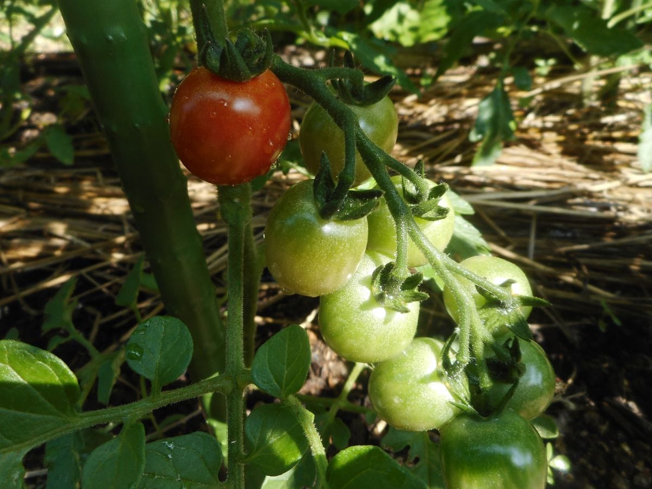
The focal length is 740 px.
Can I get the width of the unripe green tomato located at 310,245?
2.5 cm
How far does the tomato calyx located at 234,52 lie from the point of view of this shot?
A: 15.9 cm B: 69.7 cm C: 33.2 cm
A: 15.9 cm
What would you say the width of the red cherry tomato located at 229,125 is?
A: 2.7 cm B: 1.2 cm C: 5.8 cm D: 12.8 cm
A: 2.7 cm
